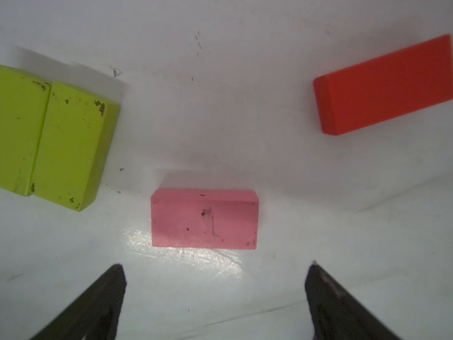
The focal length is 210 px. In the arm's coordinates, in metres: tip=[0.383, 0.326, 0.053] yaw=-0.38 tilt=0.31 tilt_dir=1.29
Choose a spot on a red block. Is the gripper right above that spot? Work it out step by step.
Red block: at (403, 82)
Spot straight below the gripper: (213, 244)
Gap right in the picture ≈ 0.094 m
Gap up in the picture ≈ 0.083 m
Picture right, in the arm's axes = (cos(yaw), sin(yaw)) = (cos(-0.38), sin(-0.38)) = (0.929, -0.371)
Picture up, in the arm's axes = (-sin(yaw), cos(yaw)) = (0.371, 0.929)
Move = gap right × picture right + gap up × picture up = 0.094 × (0.929, -0.371) + 0.083 × (0.371, 0.929) = (0.118, 0.042) m
New position = tip + move = (0.383, 0.326) + (0.118, 0.042) = (0.501, 0.368) m
Distance to move = √(0.118² + 0.042²) = 0.125 m
Lined up (within 0.02 m)? 0.125 ≥ 0.02, so no
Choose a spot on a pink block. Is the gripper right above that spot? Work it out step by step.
Pink block: at (197, 218)
Spot straight below the gripper: (213, 244)
Gap right in the picture ≈ -0.009 m
Gap up in the picture ≈ 0.015 m
Picture right, in the arm's axes = (cos(yaw), sin(yaw)) = (cos(-0.38), sin(-0.38)) = (0.929, -0.371)
Picture up, in the arm's axes = (-sin(yaw), cos(yaw)) = (0.371, 0.929)
Move = gap right × picture right + gap up × picture up = -0.009 × (0.929, -0.371) + 0.015 × (0.371, 0.929) = (-0.003, 0.017) m
New position = tip + move = (0.383, 0.326) + (-0.003, 0.017) = (0.380, 0.343) m
Distance to move = √((-0.003)² + 0.017²) = 0.017 m
Lined up (within 0.02 m)? 0.017 < 0.02, so yes
